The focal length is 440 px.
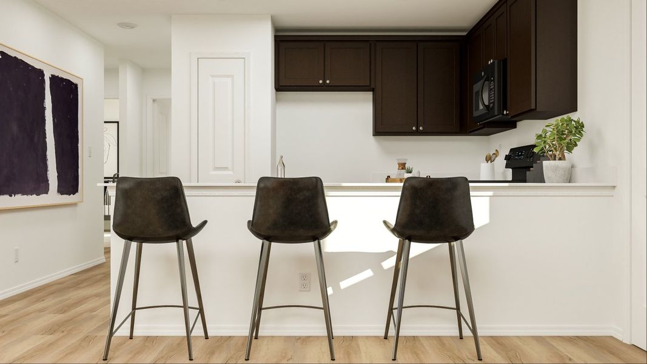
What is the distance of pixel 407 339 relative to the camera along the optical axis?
269 cm

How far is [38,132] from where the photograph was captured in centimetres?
399

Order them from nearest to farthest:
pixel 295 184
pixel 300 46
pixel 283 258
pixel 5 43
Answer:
pixel 295 184, pixel 283 258, pixel 5 43, pixel 300 46

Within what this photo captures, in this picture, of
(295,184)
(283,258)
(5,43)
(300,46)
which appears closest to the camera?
(295,184)

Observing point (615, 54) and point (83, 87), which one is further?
point (83, 87)

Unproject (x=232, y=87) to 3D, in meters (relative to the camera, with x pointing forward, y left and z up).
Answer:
(4.24, 0.87, 0.90)

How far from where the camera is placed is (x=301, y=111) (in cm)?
479

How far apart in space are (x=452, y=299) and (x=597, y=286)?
0.90 m

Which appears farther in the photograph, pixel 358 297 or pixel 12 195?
pixel 12 195

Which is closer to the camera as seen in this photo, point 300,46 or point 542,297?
point 542,297

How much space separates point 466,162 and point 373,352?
113 inches

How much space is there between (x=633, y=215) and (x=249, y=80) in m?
3.22

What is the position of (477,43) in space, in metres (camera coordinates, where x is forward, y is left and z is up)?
(4.21, -1.47, 1.32)

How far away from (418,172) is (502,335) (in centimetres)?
203

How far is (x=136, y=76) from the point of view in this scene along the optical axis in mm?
6148

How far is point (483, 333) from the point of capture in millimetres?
2752

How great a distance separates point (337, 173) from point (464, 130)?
1.39 metres

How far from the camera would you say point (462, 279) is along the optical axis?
8.69 ft

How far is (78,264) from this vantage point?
4.73 metres

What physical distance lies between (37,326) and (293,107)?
118 inches

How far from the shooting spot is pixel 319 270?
239 centimetres

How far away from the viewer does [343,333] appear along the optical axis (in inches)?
108

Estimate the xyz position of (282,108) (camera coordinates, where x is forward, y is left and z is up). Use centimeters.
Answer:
(479, 45, 79)
